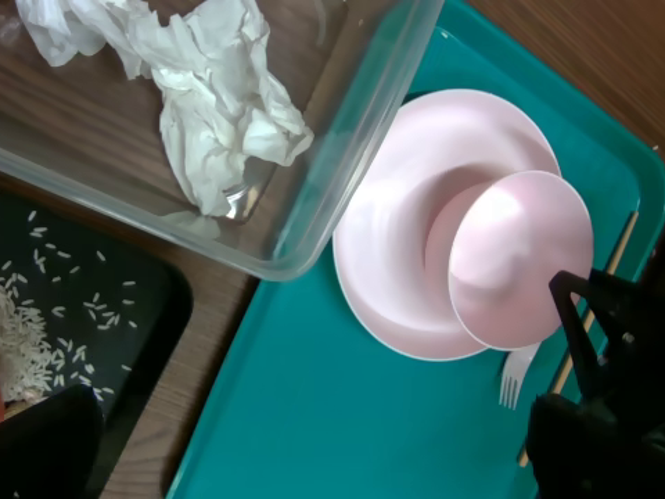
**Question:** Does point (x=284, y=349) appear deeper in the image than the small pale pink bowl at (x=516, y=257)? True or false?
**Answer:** False.

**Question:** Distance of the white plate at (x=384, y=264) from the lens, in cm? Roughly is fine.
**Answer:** 32 centimetres.

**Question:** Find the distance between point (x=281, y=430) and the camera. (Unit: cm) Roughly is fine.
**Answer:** 31 centimetres.

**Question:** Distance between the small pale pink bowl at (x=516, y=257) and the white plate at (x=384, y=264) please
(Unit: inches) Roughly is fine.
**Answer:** 4 inches.

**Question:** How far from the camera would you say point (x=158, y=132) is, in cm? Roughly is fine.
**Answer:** 26 centimetres.

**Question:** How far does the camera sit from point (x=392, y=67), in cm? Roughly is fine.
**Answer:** 20 centimetres.

